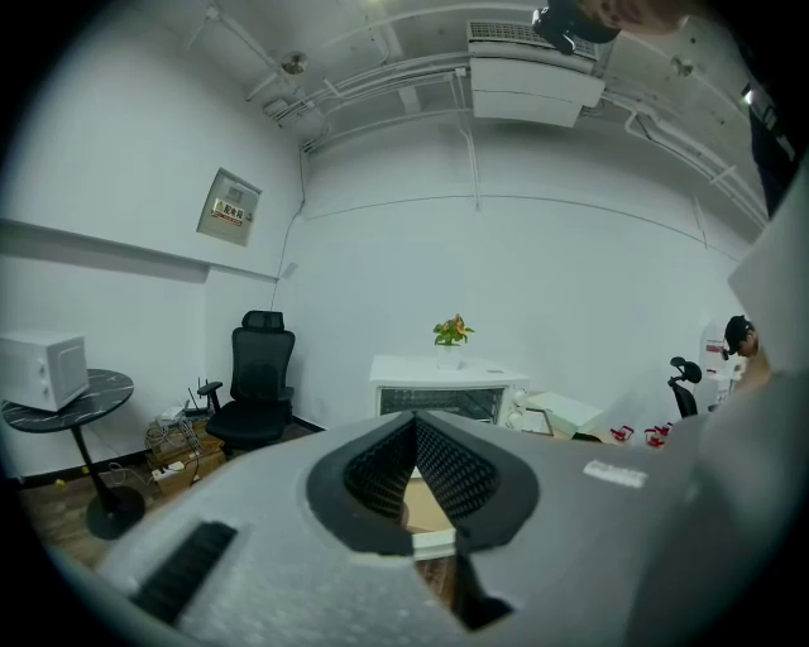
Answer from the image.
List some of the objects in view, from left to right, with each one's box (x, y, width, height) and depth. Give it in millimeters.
1. black office chair: [197, 311, 99, 139], 1052 mm
2. white microwave: [368, 355, 162, 76], 531 mm
3. potted plant: [434, 315, 40, 55], 506 mm

